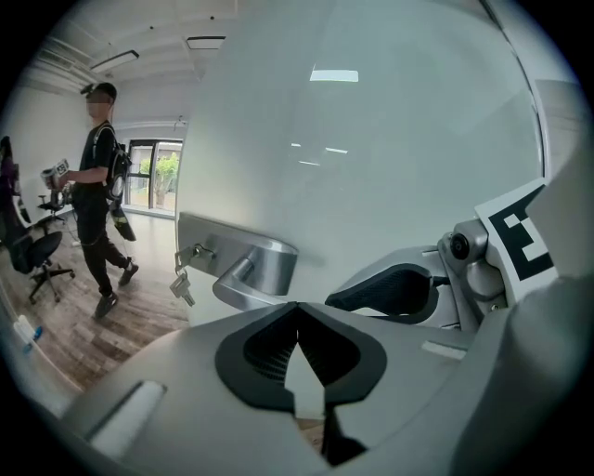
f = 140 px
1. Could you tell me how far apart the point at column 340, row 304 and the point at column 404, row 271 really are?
6.2cm
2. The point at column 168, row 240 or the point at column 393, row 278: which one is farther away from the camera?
the point at column 168, row 240
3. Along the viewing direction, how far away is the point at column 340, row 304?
11.6cm
